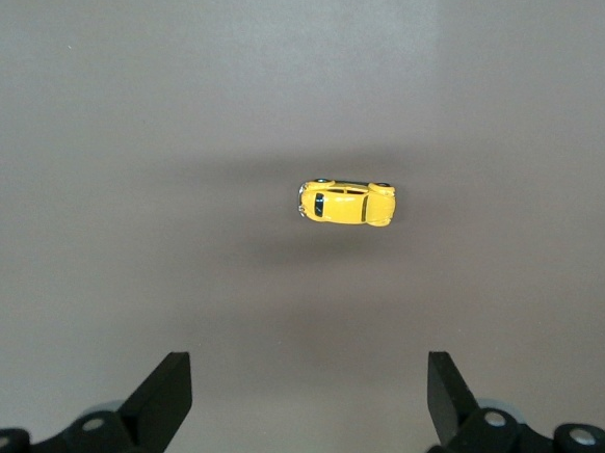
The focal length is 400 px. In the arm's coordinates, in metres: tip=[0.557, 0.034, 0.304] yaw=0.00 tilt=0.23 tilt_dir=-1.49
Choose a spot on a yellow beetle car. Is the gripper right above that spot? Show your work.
Yellow beetle car: pixel (326, 201)
Spot straight below the gripper: (320, 176)
Gap right in the picture: about 0.006 m
Gap up in the picture: about -0.020 m
Picture right, in the arm's axes = (cos(yaw), sin(yaw)) = (cos(0.00), sin(0.00)) = (1.000, 0.000)
Picture up, in the arm's axes = (-sin(yaw), cos(yaw)) = (0.000, 1.000)
Move = gap right * picture right + gap up * picture up = 0.006 * (1.000, 0.000) + (-0.020) * (0.000, 1.000) = (0.006, -0.020) m
New position = tip + move = (0.557, 0.034) + (0.006, -0.020) = (0.563, 0.014) m
Length of the move = sqrt(0.006^2 + (-0.020)^2) = 0.021 m
Lined up (within 0.02 m)? 0.021 >= 0.02, so no
